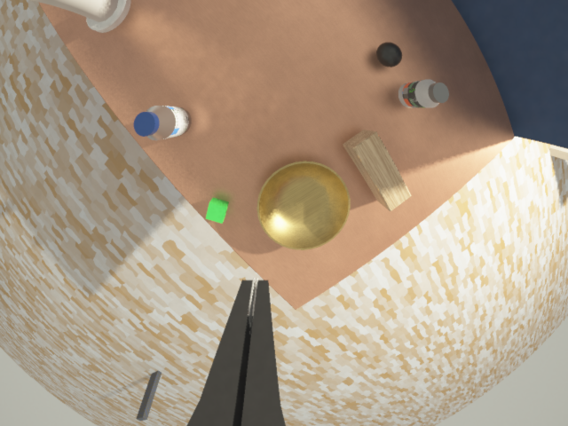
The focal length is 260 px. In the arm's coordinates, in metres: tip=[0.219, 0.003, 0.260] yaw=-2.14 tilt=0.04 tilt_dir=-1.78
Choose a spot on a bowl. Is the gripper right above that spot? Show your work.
Bowl: pixel (303, 205)
Where the gripper would land: (265, 160)
Gap right in the picture ~ 0.063 m
Gap up in the picture ~ -0.076 m
Picture right, in the arm's axes = (cos(yaw), sin(yaw)) = (cos(-2.14), sin(-2.14)) = (-0.539, -0.842)
Picture up, in the arm's axes = (-sin(yaw), cos(yaw)) = (0.842, -0.539)
Move = gap right * picture right + gap up * picture up = 0.063 * (-0.539, -0.842) + (-0.076) * (0.842, -0.539) = (-0.098, -0.012) m
Goal = tip + move = (0.219, 0.003) + (-0.098, -0.012) = (0.121, -0.009) m
Length of the move = sqrt((-0.098)**2 + (-0.012)**2) = 0.099 m
Lined up (within 0.02 m)? 0.099 >= 0.02, so no
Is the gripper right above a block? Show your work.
Block: pixel (377, 169)
Where the gripper would land: (265, 160)
Gap right in the picture ~ 0.167 m
Gap up in the picture ~ -0.001 m
Picture right, in the arm's axes = (cos(yaw), sin(yaw)) = (cos(-2.14), sin(-2.14)) = (-0.539, -0.842)
Picture up, in the arm's axes = (-sin(yaw), cos(yaw)) = (0.842, -0.539)
Move = gap right * picture right + gap up * picture up = 0.167 * (-0.539, -0.842) + (-0.001) * (0.842, -0.539) = (-0.091, -0.140) m
Goal = tip + move = (0.219, 0.003) + (-0.091, -0.140) = (0.128, -0.137) m
Length of the move = sqrt((-0.091)**2 + (-0.140)**2) = 0.167 m
Lined up (within 0.02 m)? 0.167 >= 0.02, so no
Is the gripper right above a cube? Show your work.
Cube: pixel (216, 209)
Where the gripper would land: (265, 160)
Gap right in the picture ~ -0.079 m
Gap up in the picture ~ -0.072 m
Picture right, in the arm's axes = (cos(yaw), sin(yaw)) = (cos(-2.14), sin(-2.14)) = (-0.539, -0.842)
Picture up, in the arm's axes = (-sin(yaw), cos(yaw)) = (0.842, -0.539)
Move = gap right * picture right + gap up * picture up = -0.079 * (-0.539, -0.842) + (-0.072) * (0.842, -0.539) = (-0.018, 0.105) m
Goal = tip + move = (0.219, 0.003) + (-0.018, 0.105) = (0.201, 0.108) m
Length of the move = sqrt((-0.018)**2 + 0.105**2) = 0.107 m
Lined up (within 0.02 m)? 0.107 >= 0.02, so no
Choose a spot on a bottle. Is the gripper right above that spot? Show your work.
Bottle: pixel (162, 122)
Where the gripper would land: (265, 160)
Gap right in the picture ~ -0.126 m
Gap up in the picture ~ 0.071 m
Picture right, in the arm's axes = (cos(yaw), sin(yaw)) = (cos(-2.14), sin(-2.14)) = (-0.539, -0.842)
Picture up, in the arm's axes = (-sin(yaw), cos(yaw)) = (0.842, -0.539)
Move = gap right * picture right + gap up * picture up = -0.126 * (-0.539, -0.842) + 0.071 * (0.842, -0.539) = (0.128, 0.068) m
Goal = tip + move = (0.219, 0.003) + (0.128, 0.068) = (0.347, 0.071) m
Length of the move = sqrt(0.128**2 + 0.068**2) = 0.145 m
Lined up (within 0.02 m)? 0.145 >= 0.02, so no
